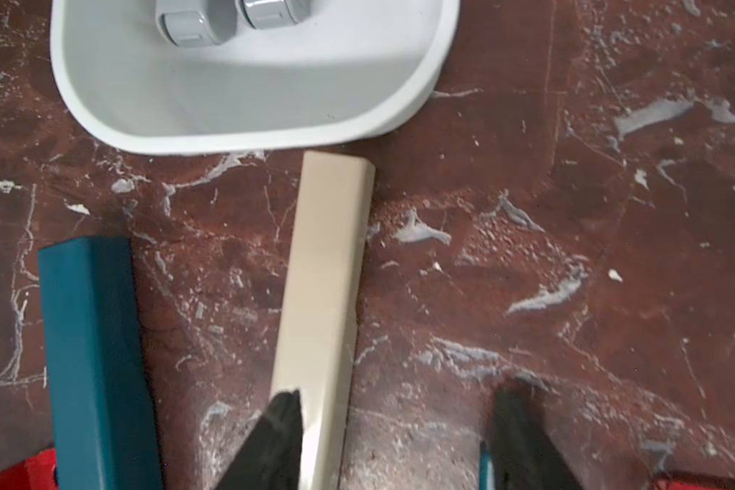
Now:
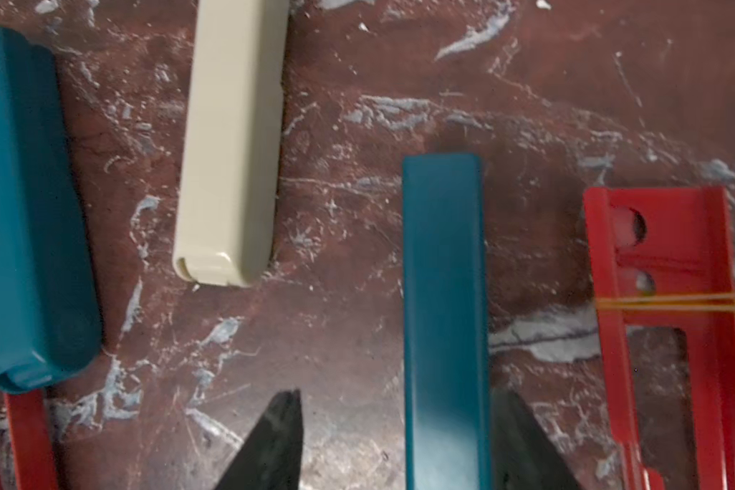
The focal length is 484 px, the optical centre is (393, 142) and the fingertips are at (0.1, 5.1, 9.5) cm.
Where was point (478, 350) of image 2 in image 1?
out of view
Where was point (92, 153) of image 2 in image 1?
[163, 348]
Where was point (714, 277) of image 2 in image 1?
out of view
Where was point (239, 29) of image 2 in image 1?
[330, 296]
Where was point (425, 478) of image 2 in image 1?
out of view
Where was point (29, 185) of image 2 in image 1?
[111, 406]
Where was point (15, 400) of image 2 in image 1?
out of view
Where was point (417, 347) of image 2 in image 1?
out of view
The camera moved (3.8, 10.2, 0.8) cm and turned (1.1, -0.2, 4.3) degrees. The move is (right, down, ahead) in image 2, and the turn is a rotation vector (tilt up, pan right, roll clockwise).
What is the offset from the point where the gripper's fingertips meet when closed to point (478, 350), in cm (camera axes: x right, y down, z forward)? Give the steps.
Match in image 1: out of view, so can't triangulate
Estimated depth ≈ 15.1 cm
Right of the camera ≈ 2.7 cm
Down from the camera ≈ 6.1 cm
Offset = (right, down, depth) - fingertips = (2.7, 6.1, 15.1) - (0.1, 5.1, 9.5) = (2.6, 1.0, 5.6) cm
Between the fingers? no
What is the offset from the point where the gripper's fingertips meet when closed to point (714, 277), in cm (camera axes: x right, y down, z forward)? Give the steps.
Match in image 1: out of view, so can't triangulate
Estimated depth ≈ 16.1 cm
Right of the camera ≈ 10.7 cm
Down from the camera ≈ 4.2 cm
Offset = (right, down, depth) - fingertips = (10.7, 4.2, 16.1) - (0.1, 5.1, 9.5) = (10.6, -0.9, 6.6) cm
Between the fingers? no
